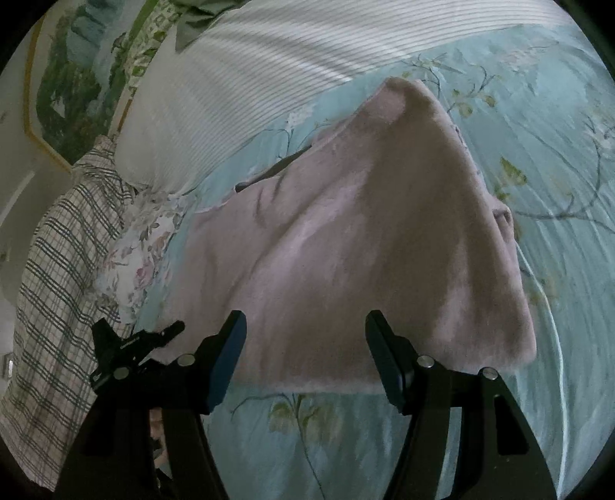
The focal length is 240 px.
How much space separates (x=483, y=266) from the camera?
10.0 centimetres

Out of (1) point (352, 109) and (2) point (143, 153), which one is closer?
(1) point (352, 109)

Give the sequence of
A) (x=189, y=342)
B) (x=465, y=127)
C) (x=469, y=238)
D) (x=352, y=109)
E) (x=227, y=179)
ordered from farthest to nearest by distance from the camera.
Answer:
(x=227, y=179)
(x=352, y=109)
(x=189, y=342)
(x=465, y=127)
(x=469, y=238)

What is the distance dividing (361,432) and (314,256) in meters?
0.144

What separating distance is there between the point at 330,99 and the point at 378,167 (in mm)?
286

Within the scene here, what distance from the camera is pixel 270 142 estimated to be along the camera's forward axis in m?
0.433

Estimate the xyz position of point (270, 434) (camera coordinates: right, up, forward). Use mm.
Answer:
(-30, -148, 153)

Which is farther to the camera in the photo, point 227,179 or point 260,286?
point 227,179

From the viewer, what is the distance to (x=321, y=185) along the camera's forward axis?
241 mm

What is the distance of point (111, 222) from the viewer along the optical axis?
1.976 ft

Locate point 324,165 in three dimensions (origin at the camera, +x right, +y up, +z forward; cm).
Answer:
(1.9, 10.0, 25.3)

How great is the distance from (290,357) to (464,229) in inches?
6.03

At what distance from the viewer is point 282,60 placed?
0.339 metres

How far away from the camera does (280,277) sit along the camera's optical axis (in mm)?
212

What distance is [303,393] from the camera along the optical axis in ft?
0.530

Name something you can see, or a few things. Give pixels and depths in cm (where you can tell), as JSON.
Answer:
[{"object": "floral teal bedsheet", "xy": [557, 162]}, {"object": "pink garment", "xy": [384, 246], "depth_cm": 16.1}]

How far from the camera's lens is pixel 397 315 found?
13.2 centimetres

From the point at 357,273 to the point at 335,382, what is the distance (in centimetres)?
7.9
